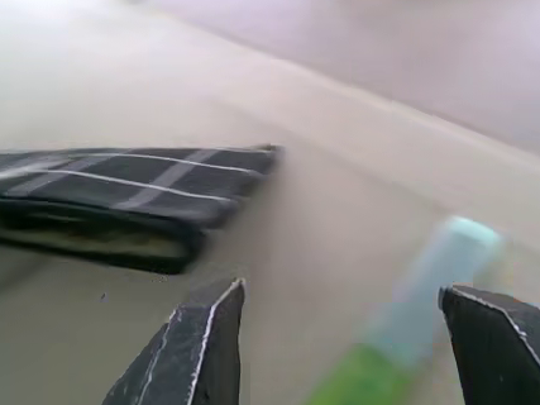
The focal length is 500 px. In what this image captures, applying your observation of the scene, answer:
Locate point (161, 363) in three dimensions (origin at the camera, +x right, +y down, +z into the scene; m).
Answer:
(-0.014, 0.021, 0.065)

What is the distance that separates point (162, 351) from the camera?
67mm

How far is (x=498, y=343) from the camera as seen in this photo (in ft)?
0.235

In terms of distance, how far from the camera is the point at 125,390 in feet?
0.205

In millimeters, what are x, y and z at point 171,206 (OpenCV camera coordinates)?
(-38, 2, 196)

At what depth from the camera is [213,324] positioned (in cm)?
7.2

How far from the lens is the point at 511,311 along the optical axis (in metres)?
0.072

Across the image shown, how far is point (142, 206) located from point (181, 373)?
139 millimetres

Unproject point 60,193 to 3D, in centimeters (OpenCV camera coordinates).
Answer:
(-8.5, -0.3, 20.8)

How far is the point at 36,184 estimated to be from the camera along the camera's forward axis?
21.8cm

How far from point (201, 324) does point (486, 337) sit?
4.5 cm

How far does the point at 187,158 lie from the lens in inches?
9.38

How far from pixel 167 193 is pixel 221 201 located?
0.073ft

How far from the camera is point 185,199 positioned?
0.202 metres

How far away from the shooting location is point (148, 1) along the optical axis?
437mm
